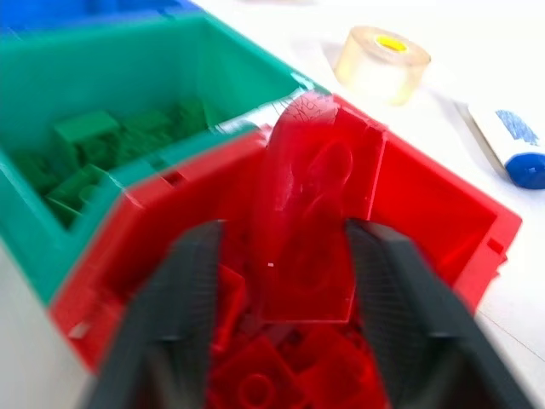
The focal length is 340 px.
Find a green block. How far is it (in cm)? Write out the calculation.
Pixel: (89, 135)
Opposite edges: (64, 152), (119, 134)
Span in pixels = √((119 - 64)² + (152 - 134)²) = 58 px
Real span ≈ 3.4 cm
Distance = focal length · real span / span in pixels = 340 · 3.4 / 58 = 19.9 cm
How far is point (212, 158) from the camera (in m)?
0.142
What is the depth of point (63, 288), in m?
0.126
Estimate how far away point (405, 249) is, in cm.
7.3
